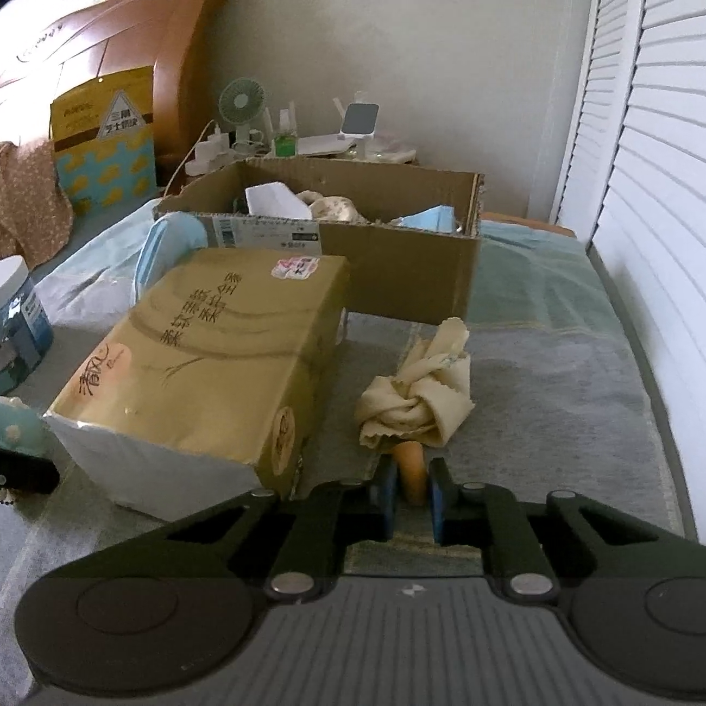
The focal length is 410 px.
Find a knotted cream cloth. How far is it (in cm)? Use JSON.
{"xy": [422, 405], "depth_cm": 17.5}
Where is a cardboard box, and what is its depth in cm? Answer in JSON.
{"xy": [407, 273], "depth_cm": 23.2}
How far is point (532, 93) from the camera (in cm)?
70.8
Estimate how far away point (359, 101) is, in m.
0.706
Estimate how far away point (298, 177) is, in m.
0.325
